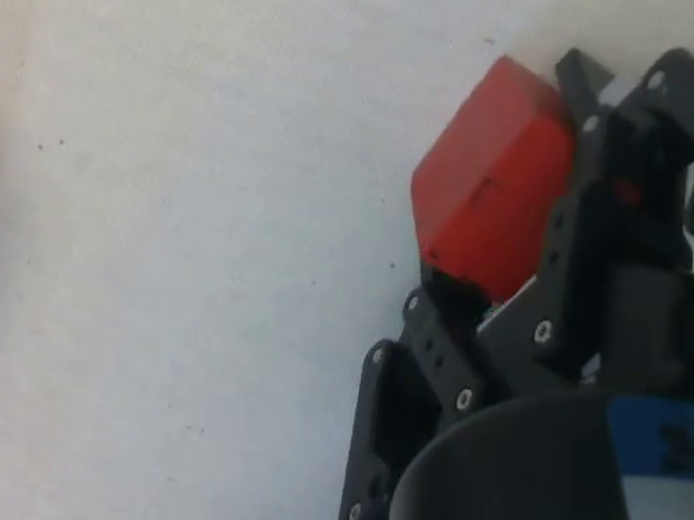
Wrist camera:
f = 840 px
<question>The spot at column 63, row 24 and the spot at column 143, row 455: which is further from the camera?</question>
<answer>the spot at column 143, row 455</answer>
<question>Camera-to-spot at column 312, row 354 range? Answer in centimeters.</question>
<answer>approximately 30cm</answer>
<question>Estimate depth: the spot at column 265, row 153. Answer in centimeters.</question>
<answer>approximately 26cm</answer>
<question>Please estimate how far the spot at column 312, row 354 lies from the spot at column 396, row 150. Answer in centimeters.</question>
<answer>approximately 8cm</answer>
<question>Estimate the true distance between the spot at column 265, row 153 and the spot at column 135, row 28. Answer in centimeters.</question>
<answer>approximately 5cm</answer>
<question>Please tell me the depth of the spot at column 325, row 279 as seen from the camera. Answer in centimeters.</question>
<answer>approximately 28cm</answer>
